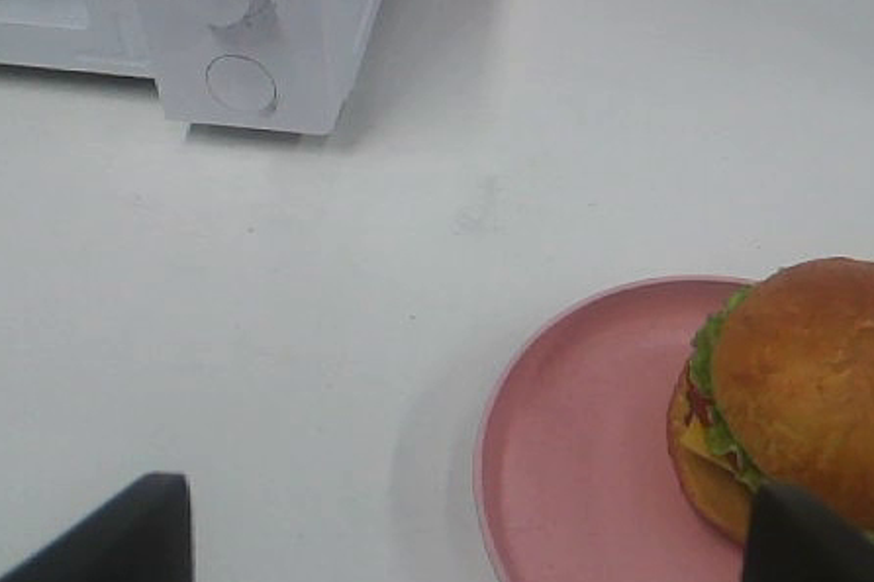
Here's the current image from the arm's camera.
Input: Determine if the burger at (851, 381) is positioned left of the end effector. Write 1 for yes and 0 for no.
Output: 0
Input: To center the gripper on the round pink plate at (586, 504), go left or right? Answer in a sentence.
Output: From the hand's current position, the round pink plate at (586, 504) is to the right.
Input: if the hand moves 5 inches straight ahead, does it still fall short of the burger at (851, 381)
Write 1 for yes and 0 for no.
Output: 1
Input: Along the approach axis only, how far from the fingertips to the round pink plate at (586, 504)? Report lengths in inches. Answer in a sentence.
Output: Moving straight along its axis, the tool tip reaches the level of the round pink plate at (586, 504) after 9.4 inches.
